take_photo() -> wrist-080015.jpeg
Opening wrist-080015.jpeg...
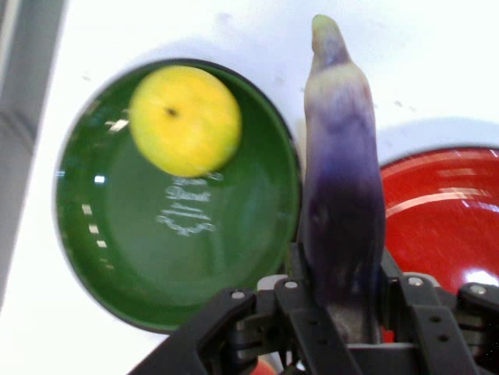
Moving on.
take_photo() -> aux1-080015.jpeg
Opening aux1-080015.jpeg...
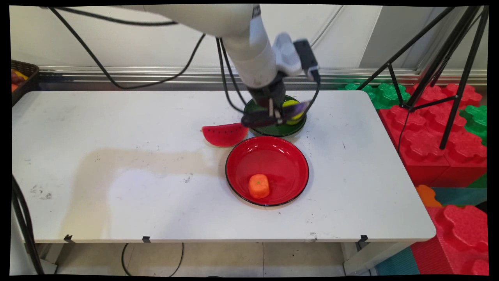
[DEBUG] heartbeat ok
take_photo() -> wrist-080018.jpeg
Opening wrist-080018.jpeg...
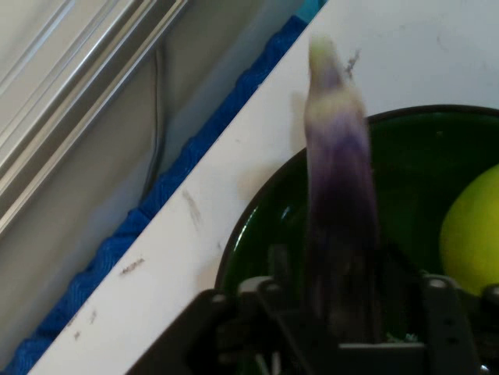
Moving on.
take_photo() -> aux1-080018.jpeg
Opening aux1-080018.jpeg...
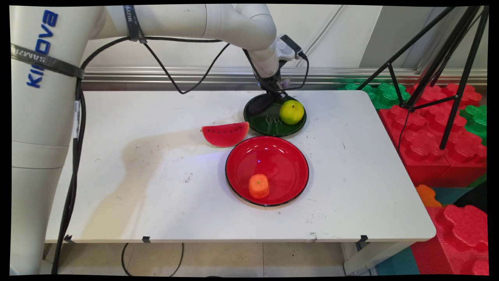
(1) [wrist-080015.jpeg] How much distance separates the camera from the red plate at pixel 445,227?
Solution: 13.5 inches
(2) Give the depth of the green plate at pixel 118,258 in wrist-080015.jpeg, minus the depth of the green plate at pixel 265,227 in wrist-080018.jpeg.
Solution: 6.2 inches
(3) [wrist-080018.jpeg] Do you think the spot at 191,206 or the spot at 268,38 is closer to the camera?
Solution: The spot at 191,206
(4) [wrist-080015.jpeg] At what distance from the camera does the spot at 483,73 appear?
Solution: 13.7 inches
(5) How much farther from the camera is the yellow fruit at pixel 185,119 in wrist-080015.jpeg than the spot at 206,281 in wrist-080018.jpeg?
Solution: 2.1 inches
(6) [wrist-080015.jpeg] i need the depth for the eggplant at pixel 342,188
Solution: 5.7 inches
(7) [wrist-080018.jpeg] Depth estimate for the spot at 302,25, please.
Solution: 21.1 inches
